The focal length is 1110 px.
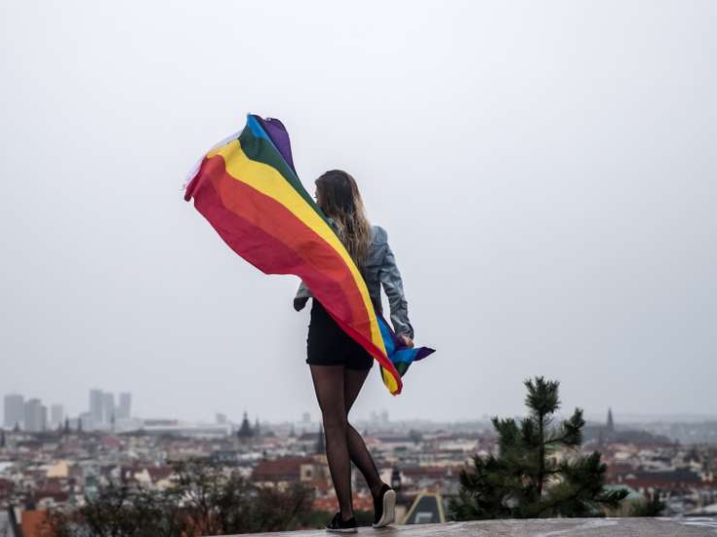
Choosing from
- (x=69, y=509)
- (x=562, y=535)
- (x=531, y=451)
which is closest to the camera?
(x=562, y=535)

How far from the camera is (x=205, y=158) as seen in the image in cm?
545

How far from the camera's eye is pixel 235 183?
5.41 m

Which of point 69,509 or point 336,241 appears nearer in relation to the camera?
point 336,241

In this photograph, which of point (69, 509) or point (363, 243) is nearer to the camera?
point (363, 243)

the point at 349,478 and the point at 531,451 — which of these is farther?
the point at 531,451

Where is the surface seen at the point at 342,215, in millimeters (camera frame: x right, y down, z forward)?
(-71, -239, 5039)

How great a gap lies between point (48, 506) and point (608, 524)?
220 feet

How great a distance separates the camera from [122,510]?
1295 inches

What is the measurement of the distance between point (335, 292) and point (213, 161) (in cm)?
102

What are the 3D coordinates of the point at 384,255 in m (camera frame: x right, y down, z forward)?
(0.12, -0.06, 5.08)

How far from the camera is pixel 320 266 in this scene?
503 centimetres

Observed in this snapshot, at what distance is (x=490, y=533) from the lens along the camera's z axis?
4.82m

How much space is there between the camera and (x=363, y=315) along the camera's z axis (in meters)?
4.89

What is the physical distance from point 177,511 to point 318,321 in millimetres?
31117

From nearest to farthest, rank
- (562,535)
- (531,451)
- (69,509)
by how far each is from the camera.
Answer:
(562,535), (531,451), (69,509)

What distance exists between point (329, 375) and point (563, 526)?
50.6 inches

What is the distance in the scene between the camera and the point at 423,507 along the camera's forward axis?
209 feet

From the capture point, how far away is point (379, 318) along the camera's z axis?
506 centimetres

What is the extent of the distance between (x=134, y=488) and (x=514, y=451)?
143 feet

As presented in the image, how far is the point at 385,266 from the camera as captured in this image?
200 inches

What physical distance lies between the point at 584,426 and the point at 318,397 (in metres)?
7.29

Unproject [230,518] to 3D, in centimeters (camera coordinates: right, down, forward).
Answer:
(-380, 746, 3296)
